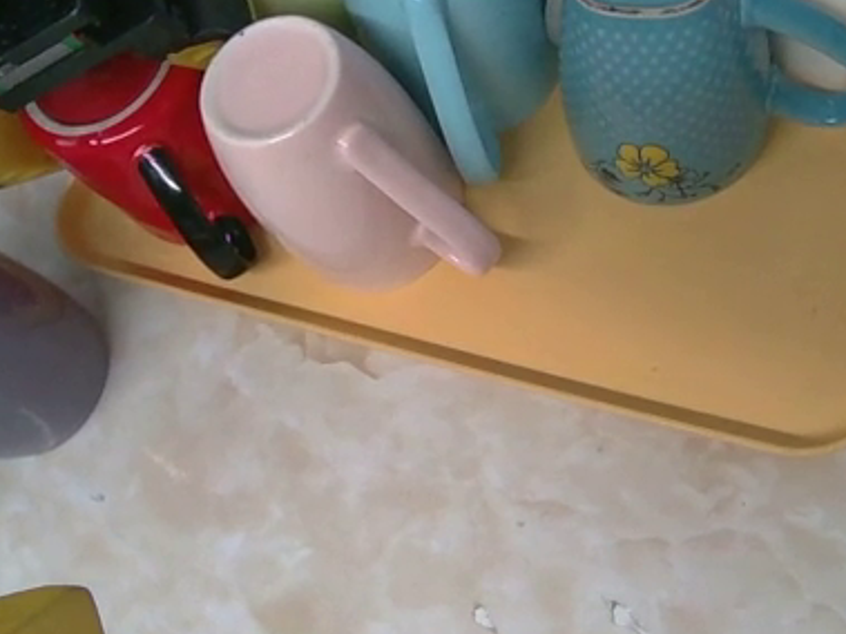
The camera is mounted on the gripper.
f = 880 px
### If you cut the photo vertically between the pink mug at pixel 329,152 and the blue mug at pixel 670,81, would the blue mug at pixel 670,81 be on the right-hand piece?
yes

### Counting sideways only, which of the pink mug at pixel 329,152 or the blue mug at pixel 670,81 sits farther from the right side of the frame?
the pink mug

